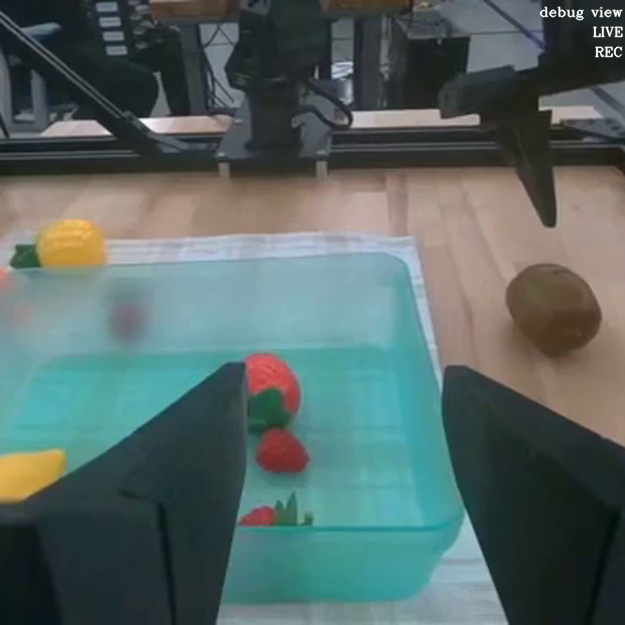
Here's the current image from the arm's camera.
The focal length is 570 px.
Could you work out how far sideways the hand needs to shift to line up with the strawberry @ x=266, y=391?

Left: 0.021 m.

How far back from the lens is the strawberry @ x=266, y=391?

0.296 m.

